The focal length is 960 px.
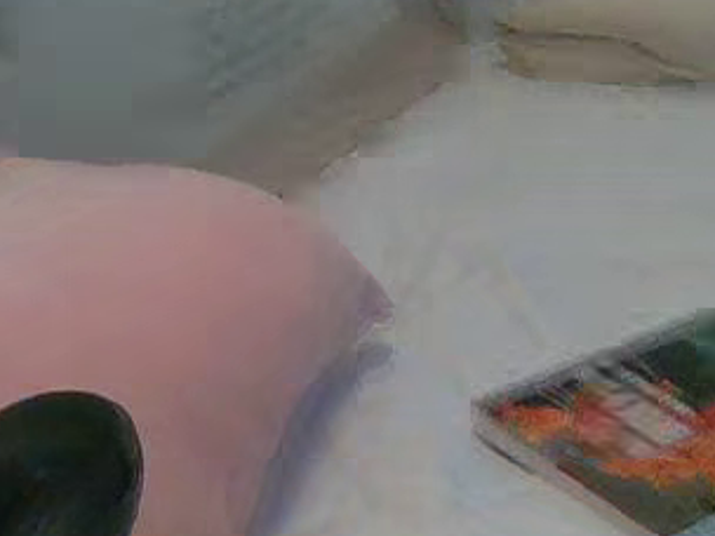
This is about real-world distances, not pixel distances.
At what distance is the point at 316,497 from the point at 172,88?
0.436 meters

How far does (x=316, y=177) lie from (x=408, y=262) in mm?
227

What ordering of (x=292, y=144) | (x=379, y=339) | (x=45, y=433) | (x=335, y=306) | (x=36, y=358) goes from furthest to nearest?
1. (x=292, y=144)
2. (x=379, y=339)
3. (x=335, y=306)
4. (x=36, y=358)
5. (x=45, y=433)

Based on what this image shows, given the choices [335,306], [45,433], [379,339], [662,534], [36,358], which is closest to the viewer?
[45,433]

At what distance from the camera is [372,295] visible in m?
0.564

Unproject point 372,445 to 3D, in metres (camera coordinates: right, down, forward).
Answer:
(0.009, 0.096, 0.515)

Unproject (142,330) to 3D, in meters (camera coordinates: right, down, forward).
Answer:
(-0.087, 0.026, 0.392)

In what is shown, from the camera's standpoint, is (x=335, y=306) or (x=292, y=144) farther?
(x=292, y=144)

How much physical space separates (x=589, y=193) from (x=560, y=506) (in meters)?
0.452

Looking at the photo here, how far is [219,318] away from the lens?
0.424 m

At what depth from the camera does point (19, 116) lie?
2.075 ft

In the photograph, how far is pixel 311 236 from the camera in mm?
516

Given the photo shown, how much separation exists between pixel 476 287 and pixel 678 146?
358 millimetres

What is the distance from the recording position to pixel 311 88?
102.1 cm

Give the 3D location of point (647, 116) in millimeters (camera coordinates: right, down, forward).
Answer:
(313, -161, 1052)

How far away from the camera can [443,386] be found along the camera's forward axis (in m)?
0.566

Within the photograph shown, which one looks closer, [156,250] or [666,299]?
[156,250]

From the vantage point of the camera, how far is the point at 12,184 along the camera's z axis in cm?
52.5

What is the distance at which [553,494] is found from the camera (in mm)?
462

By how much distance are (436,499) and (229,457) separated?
5.03 inches

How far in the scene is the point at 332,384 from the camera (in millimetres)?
574

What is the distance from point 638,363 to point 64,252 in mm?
331

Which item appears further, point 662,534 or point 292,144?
point 292,144
